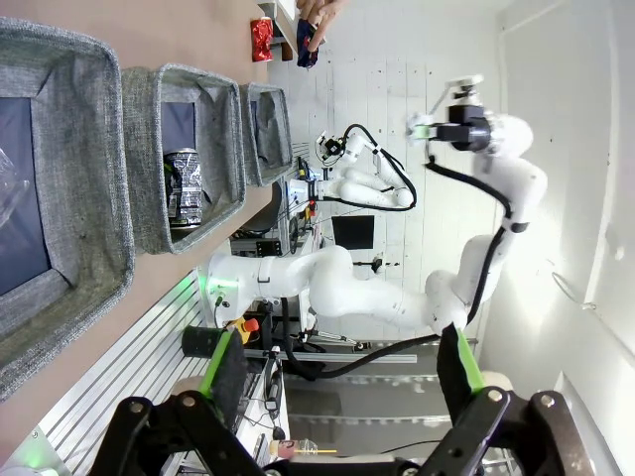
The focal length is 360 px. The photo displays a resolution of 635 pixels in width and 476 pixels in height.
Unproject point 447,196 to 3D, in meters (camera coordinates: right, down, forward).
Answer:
(1.310, -0.482, 3.566)

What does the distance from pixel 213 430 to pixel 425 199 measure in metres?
3.719

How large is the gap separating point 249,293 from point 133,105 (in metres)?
0.688

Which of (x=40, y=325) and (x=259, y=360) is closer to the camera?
(x=40, y=325)

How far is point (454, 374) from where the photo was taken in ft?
0.377

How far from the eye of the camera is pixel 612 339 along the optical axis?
156.0 centimetres

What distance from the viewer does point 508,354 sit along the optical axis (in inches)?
119.28

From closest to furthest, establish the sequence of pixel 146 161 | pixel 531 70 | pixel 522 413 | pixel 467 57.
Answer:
1. pixel 522 413
2. pixel 146 161
3. pixel 531 70
4. pixel 467 57

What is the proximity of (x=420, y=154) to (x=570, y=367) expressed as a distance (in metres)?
2.438

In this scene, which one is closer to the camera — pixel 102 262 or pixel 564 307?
pixel 102 262

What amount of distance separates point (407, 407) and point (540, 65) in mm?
3303

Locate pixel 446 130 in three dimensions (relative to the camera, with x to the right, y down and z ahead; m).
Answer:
(0.220, -0.198, 0.586)

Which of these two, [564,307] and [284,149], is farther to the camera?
[564,307]

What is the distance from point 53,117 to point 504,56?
3.912 m

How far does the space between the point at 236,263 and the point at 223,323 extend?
197 millimetres

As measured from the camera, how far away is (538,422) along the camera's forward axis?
3.28 inches

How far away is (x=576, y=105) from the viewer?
191.5cm

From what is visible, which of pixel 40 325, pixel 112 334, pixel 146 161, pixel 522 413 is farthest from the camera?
pixel 112 334

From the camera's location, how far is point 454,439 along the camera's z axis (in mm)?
80

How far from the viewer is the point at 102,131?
0.260 m

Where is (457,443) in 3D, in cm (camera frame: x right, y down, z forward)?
(3.5, 5.2, 7.8)

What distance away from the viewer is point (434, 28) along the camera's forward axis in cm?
309.9

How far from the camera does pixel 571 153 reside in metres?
2.072
